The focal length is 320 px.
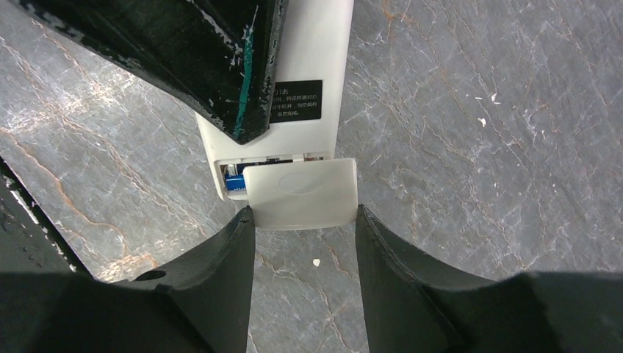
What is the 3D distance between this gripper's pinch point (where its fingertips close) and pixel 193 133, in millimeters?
129

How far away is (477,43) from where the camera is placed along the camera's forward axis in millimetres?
285

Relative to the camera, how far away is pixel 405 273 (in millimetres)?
74

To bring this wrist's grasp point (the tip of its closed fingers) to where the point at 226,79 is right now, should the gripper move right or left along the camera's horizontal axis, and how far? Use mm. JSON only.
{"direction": "left", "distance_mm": 23}

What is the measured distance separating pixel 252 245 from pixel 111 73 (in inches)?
6.85

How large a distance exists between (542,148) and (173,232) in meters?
0.36

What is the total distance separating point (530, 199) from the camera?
0.33 meters

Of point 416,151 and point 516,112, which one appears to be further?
point 516,112

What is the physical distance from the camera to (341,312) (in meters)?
0.29

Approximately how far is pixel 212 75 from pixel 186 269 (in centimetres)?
5.4

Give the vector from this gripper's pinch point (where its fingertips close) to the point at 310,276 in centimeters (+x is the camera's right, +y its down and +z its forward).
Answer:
(0.2, 6.9, 12.6)

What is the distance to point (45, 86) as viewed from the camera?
20.6cm

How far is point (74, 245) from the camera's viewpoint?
224 millimetres

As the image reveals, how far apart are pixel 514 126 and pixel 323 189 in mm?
265

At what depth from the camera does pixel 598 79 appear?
12.91 inches

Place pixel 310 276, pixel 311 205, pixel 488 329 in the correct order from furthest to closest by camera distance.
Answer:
1. pixel 310 276
2. pixel 311 205
3. pixel 488 329

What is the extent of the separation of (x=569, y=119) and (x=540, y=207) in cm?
9.6

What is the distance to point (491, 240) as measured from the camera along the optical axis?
323 mm

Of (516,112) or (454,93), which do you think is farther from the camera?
(516,112)

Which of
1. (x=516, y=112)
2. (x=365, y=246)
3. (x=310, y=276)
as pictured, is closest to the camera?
(x=365, y=246)

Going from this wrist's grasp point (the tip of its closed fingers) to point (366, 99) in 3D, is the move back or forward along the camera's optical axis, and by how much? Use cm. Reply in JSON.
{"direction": "forward", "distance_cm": 11.6}

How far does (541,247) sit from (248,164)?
0.36 meters

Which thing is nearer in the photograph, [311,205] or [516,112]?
[311,205]

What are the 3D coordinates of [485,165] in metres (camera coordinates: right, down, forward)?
(0.170, -0.011, 0.307)

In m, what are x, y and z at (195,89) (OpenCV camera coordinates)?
(-0.034, -0.026, 0.093)

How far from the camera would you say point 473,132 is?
0.976 feet

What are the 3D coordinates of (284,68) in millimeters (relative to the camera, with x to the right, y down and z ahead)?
(-8, -35, 101)
